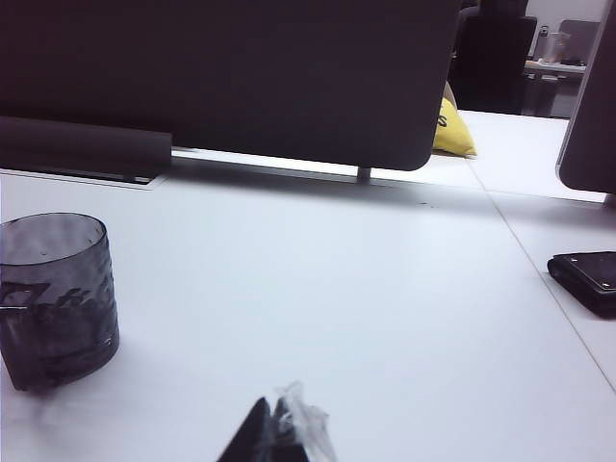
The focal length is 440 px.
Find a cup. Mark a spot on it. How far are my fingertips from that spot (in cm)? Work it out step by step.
Where the fingertips would meet: pixel (272, 400), depth: about 9.6 cm
Cup: pixel (57, 299), depth: about 27.7 cm
Ahead = object depth - fingertip depth = 27.7 - 9.6 = 18.1 cm
Right of the fingertips: about -15.2 cm
Down from the fingertips: about 0.7 cm
Total distance = sqrt(ahead^2 + right^2 + down^2) = sqrt(18.1^2 + (-15.2)^2 + 0.7^2) = 23.6 cm
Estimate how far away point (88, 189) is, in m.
0.615
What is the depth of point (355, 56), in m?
0.653
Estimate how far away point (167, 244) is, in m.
0.492
